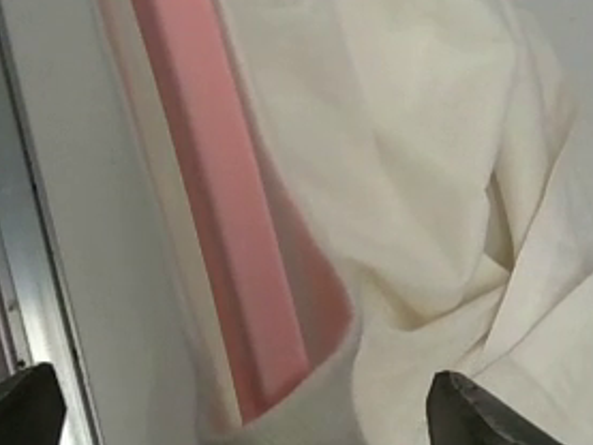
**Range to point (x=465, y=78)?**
46.7 centimeters

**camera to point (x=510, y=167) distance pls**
46.5 centimeters

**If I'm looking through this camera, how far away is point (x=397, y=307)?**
44.6 centimeters

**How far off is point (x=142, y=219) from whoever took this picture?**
42.8 centimeters

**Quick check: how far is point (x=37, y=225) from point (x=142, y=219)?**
5.2 centimeters

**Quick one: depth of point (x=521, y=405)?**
44.7 centimeters

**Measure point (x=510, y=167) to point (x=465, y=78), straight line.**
5.5 centimeters

